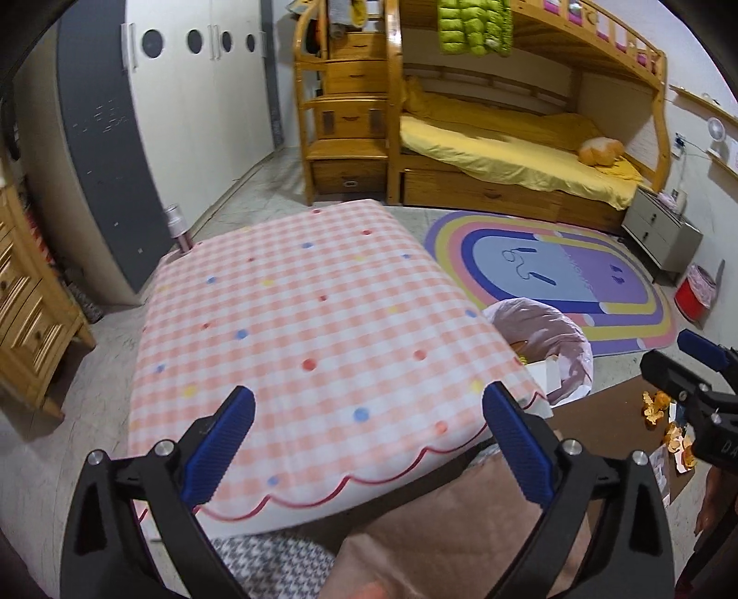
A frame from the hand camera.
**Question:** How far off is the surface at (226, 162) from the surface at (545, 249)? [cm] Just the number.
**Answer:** 192

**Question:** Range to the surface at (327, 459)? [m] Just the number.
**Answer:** 0.22

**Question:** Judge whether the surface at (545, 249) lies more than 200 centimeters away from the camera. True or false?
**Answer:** False

